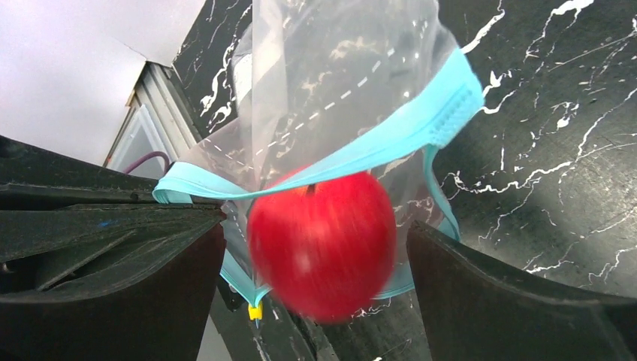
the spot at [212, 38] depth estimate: 0.46 meters
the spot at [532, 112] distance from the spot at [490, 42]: 0.07 meters
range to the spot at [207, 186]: 0.12 meters
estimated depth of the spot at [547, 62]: 0.23 meters
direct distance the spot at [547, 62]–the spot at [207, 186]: 0.25 meters
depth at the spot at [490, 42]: 0.26 meters
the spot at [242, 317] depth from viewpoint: 0.41 meters
